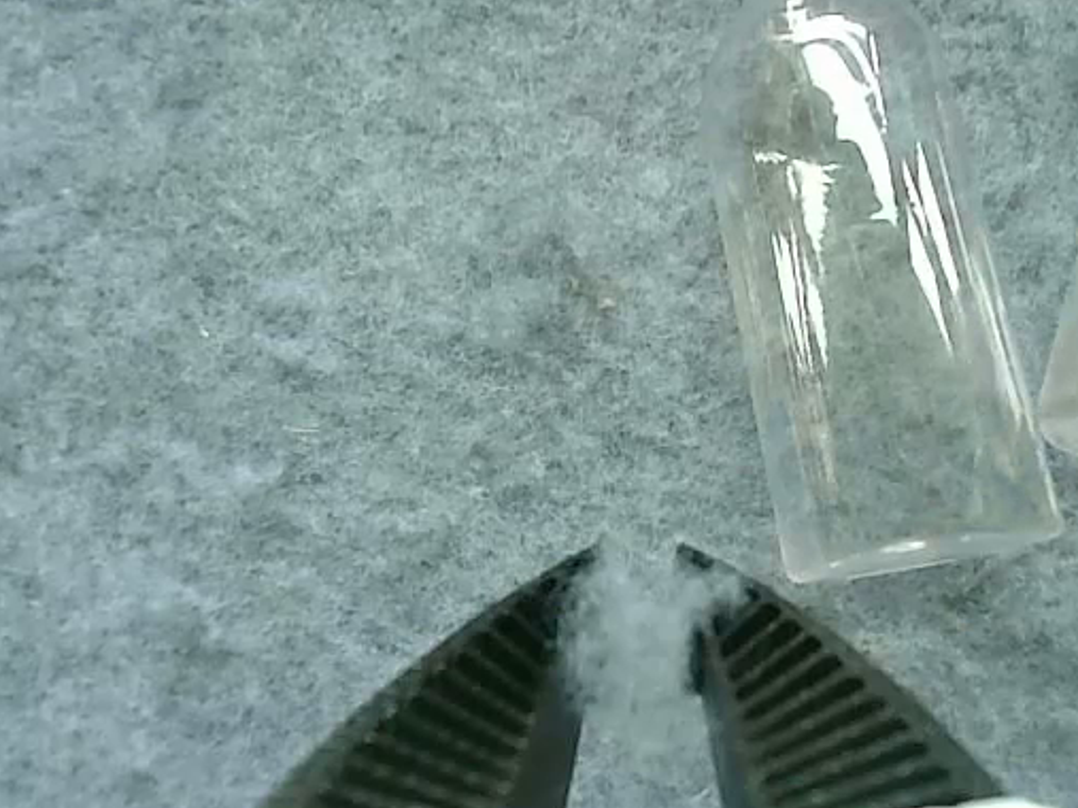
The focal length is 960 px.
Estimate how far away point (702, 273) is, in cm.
17.9
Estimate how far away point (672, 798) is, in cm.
16.0
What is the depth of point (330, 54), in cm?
18.9
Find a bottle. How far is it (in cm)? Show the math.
Location: (896, 426)
Opposite edges: (727, 267), (978, 220)
Apparent size = √((978 − 727)² + (267 − 220)²) = 255 px
True size ≈ 4.8 cm
Depth = focal length × true size ÷ apparent size = 960 × 4.8 ÷ 255 = 18.1 cm
